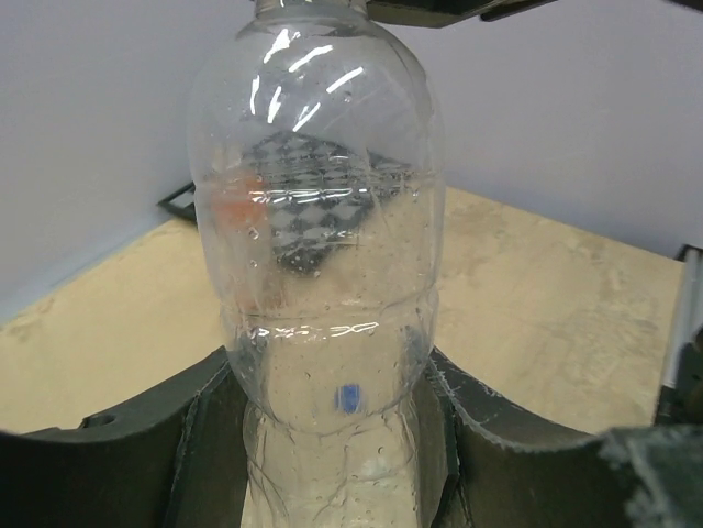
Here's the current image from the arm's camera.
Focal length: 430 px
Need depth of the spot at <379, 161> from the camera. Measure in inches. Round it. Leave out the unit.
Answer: 3
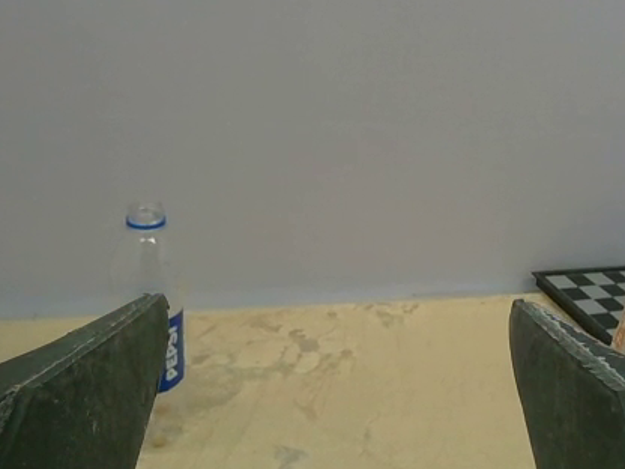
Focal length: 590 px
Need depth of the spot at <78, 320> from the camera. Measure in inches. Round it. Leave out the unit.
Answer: 29
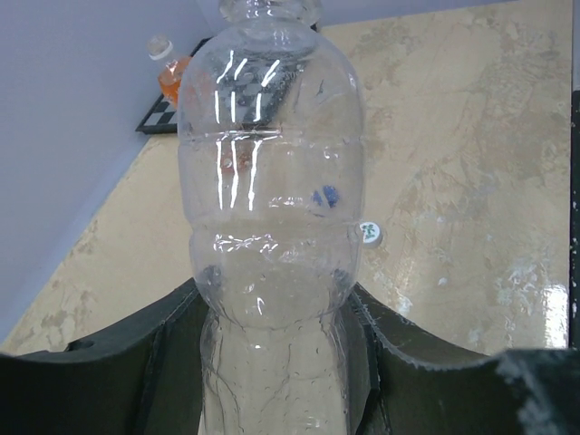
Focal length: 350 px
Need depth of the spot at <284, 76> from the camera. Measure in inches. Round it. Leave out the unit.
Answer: 4
